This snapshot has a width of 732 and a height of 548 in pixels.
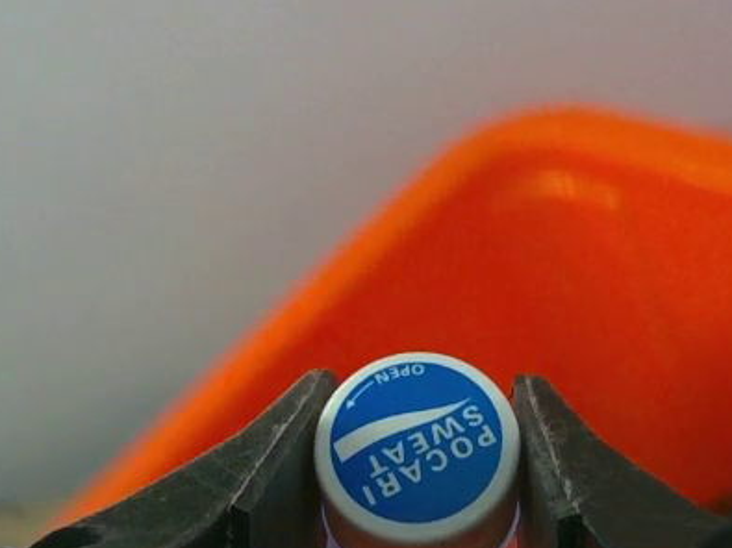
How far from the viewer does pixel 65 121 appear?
0.395 m

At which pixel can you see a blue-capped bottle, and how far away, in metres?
(417,441), 0.115 metres

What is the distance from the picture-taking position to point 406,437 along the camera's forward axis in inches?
4.54

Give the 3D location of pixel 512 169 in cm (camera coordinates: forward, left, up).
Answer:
(28.7, -5.3, 3.8)

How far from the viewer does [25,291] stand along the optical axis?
48.4cm

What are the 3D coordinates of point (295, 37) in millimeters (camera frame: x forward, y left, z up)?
(353, 29, 101)

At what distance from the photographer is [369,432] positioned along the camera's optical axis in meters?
0.117

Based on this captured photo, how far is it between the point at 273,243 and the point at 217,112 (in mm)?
83

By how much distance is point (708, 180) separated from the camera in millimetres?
238

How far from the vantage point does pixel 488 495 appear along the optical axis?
0.355ft

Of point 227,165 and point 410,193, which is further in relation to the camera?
point 227,165

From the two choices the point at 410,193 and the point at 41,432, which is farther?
the point at 41,432

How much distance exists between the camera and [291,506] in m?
0.106

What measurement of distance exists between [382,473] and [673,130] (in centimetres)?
19.3

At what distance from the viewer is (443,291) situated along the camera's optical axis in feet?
0.970

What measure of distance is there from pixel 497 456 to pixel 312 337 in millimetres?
163

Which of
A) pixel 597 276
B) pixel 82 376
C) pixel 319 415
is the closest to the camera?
pixel 319 415

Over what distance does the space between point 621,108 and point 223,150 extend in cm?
19.0
